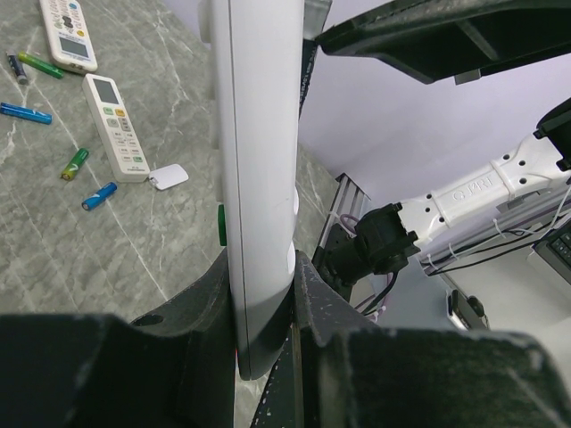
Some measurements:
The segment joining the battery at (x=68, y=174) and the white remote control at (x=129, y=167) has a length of 2.5 in.
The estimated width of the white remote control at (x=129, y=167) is 1.5 in.
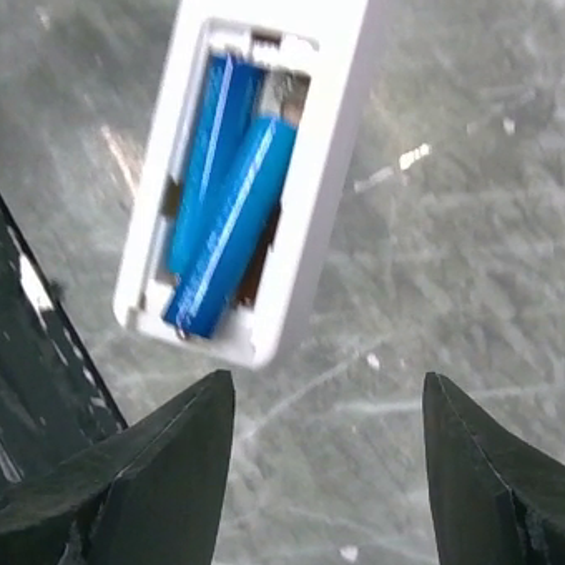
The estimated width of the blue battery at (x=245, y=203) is 0.4 in.
